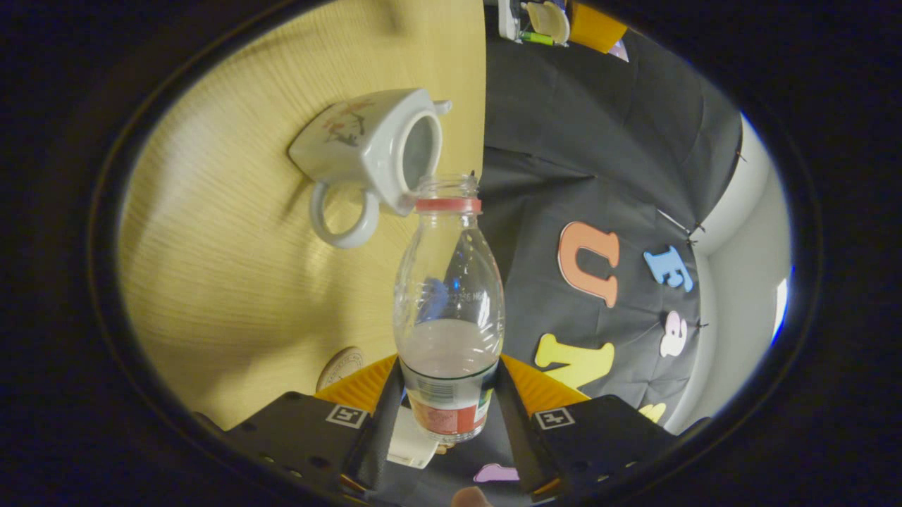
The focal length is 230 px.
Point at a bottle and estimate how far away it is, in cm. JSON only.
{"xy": [449, 294], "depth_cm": 9.6}
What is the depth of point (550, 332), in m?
0.629
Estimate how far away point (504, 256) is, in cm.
72.8
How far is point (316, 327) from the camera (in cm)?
14.8
